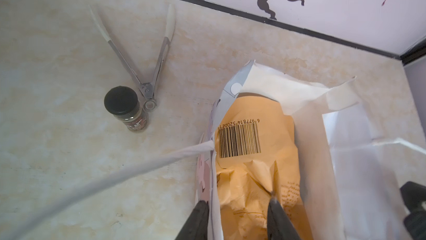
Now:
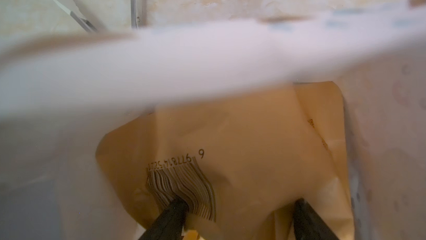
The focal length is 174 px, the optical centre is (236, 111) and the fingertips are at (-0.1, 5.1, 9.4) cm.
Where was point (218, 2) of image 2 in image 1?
[216, 68]
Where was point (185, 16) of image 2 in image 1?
[193, 70]
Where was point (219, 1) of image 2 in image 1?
[217, 68]
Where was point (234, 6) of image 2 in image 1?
[225, 74]
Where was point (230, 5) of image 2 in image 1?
[223, 72]
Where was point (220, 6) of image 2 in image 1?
[217, 71]
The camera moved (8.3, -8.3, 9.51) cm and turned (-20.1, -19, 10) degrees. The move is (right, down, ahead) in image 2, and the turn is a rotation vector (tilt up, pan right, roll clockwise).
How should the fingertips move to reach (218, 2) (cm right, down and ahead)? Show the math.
Same point in image 1: (216, 68)
Lens distortion: small
With the camera's turn undone = (216, 68) rotated by (20.1, 19, -10) degrees = (262, -8)
Disparity in x = 262 − 218 = 44 px
Pixels from centre = 262 − 236 = 26 px
Depth = (focal length × move right − pixels from centre × move ahead) ÷ disparity = (174 × 8.3 − 26 × 9.51) ÷ 44 = (1444.2 − 247.26) ÷ 44 = 1196.94 ÷ 44 = 27.2 cm
Right of the camera ≈ -2.8 cm
Down from the camera ≈ -15.8 cm
Offset = (right, down, depth) − fingertips = (-2.8, -15.8, 27.2) − (-0.1, 5.1, 9.4) = (-2.7, -20.9, 17.8) cm
Between the fingers? no
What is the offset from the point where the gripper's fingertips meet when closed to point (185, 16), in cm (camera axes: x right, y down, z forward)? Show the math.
Same point in image 1: (193, 70)
Lens distortion: small
With the camera's turn undone = (193, 70) rotated by (20.1, 19, -10) degrees = (237, 4)
Disparity in x = 237 − 185 = 52 px
Pixels from centre = 237 − 236 = 1 px
Depth = (focal length × move right − pixels from centre × move ahead) ÷ disparity = (174 × 8.3 − 1 × 9.51) ÷ 52 = (1444.2 − 9.51) ÷ 52 = 1434.69 ÷ 52 = 27.6 cm
Right of the camera ≈ -8.0 cm
Down from the camera ≈ -14.1 cm
Offset = (right, down, depth) − fingertips = (-8.0, -14.1, 27.6) − (-0.1, 5.1, 9.4) = (-7.9, -19.2, 18.2) cm
Between the fingers? no
